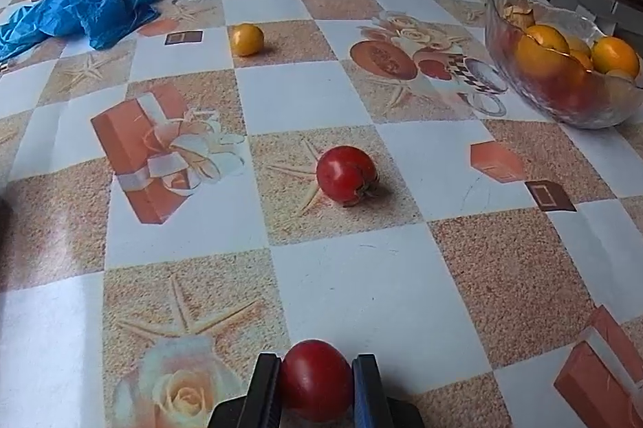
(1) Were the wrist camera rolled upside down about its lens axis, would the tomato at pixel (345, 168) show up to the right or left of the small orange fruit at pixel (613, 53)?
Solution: Right.
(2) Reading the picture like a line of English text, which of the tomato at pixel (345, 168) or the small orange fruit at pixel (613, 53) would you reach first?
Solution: The tomato.
